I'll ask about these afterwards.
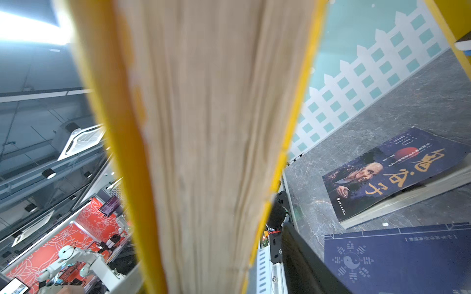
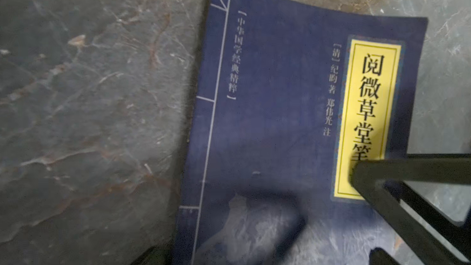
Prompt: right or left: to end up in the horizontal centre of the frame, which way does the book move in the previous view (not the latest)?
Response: left

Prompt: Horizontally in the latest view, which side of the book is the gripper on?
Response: left

